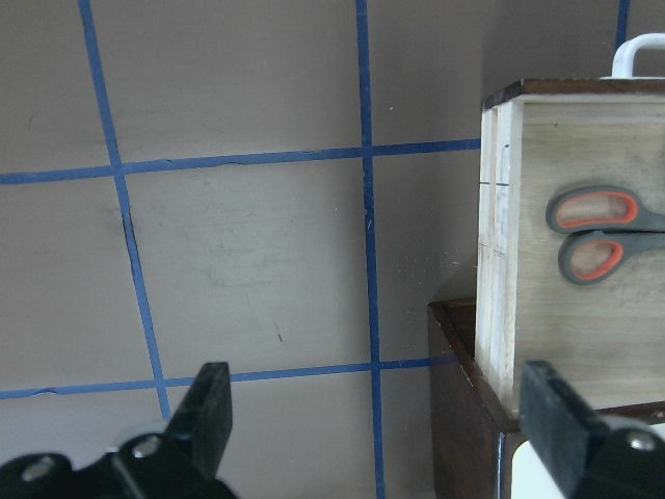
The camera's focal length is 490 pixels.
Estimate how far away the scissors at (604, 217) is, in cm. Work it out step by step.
Actual span: about 6.8 cm
Opposite edges: (596, 186), (619, 266)
Span in the image = sqrt((619 - 596)^2 + (266 - 186)^2) = 83 px
Distance from the camera = focal length * actual span / span in the image = 490 * 6.8 / 83 = 40.1 cm
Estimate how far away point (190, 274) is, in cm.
48.9
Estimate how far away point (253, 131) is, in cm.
45.1
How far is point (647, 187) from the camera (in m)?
0.379
